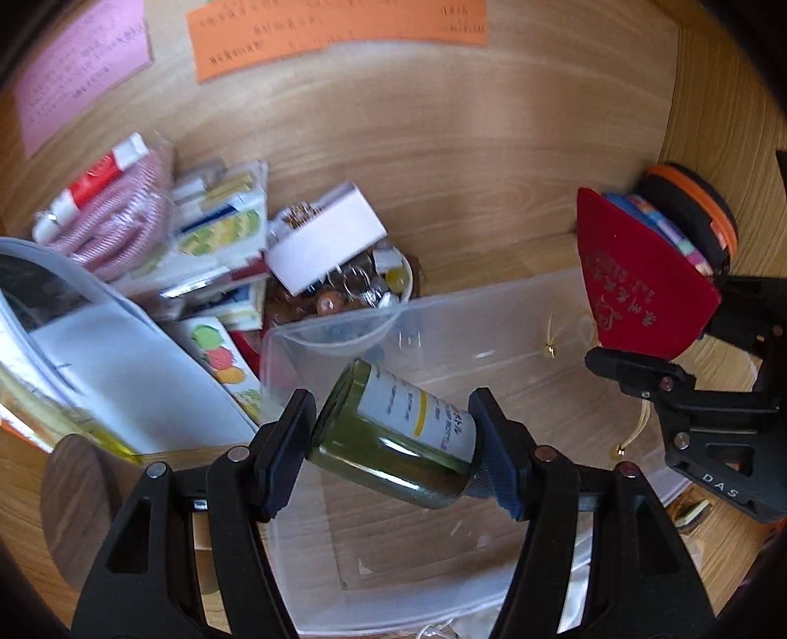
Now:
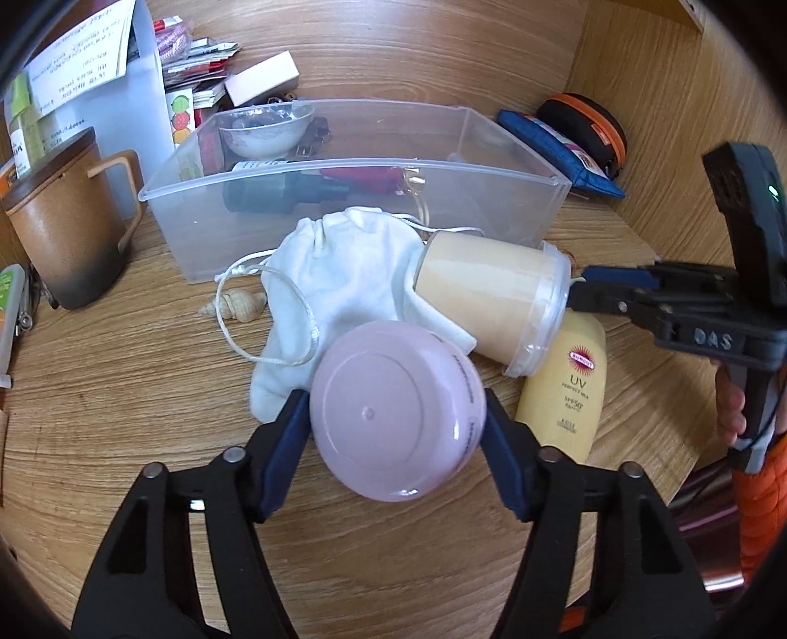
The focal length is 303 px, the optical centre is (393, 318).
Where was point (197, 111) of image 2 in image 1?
[237, 335]
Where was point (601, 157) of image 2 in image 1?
[716, 260]
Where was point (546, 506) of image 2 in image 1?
on the gripper
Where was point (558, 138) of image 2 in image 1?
[680, 247]
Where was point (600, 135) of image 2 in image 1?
[719, 237]
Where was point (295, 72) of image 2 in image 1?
[379, 230]
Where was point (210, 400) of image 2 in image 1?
out of view
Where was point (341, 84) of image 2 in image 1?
[427, 199]
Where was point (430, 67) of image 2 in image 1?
[536, 155]
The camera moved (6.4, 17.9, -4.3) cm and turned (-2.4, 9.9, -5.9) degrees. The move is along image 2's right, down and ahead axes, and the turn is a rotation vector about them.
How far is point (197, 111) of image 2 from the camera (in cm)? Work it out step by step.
Same point in image 1: (237, 335)
Lens distortion: too large to triangulate
Depth: about 17.8 cm
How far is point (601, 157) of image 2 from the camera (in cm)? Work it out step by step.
Same point in image 1: (716, 260)
Lens distortion: too large to triangulate
Depth: about 29.0 cm
